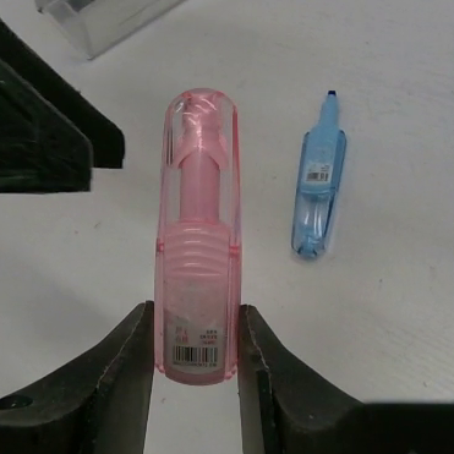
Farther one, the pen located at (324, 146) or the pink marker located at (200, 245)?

The pen

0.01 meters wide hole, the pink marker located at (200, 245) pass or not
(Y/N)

N

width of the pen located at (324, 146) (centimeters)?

2.5 centimeters

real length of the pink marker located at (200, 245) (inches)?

3.3 inches

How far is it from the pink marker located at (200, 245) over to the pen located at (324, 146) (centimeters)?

18.9 centimeters

